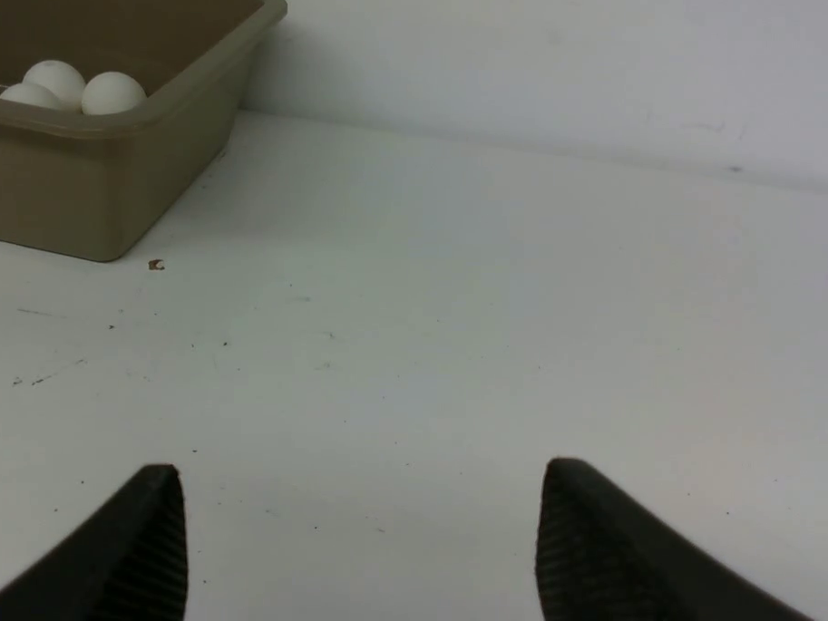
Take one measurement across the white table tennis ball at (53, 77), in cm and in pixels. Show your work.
Real span ~ 3.5 cm
Edge pixels: (34, 65), (82, 96)
Span in pixels = sqrt((82 - 34)**2 + (96 - 65)**2) = 57 px
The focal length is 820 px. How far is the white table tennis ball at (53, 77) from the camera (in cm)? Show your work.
Depth = focal length * real span / span in pixels = 820 * 3.5 / 57 = 50.4 cm
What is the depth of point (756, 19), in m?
0.513
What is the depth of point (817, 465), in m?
0.347
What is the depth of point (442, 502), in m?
0.314
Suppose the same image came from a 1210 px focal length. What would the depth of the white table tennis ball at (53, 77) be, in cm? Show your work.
Depth = focal length * real span / span in pixels = 1210 * 3.5 / 57 = 74.3 cm
